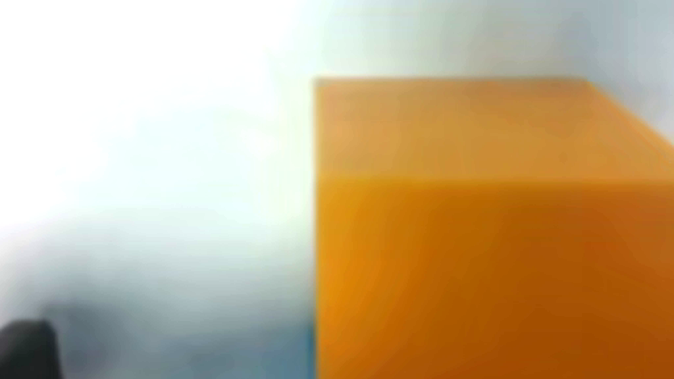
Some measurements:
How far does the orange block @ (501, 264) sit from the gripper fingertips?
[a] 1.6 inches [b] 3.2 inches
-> [a] 1.6 inches
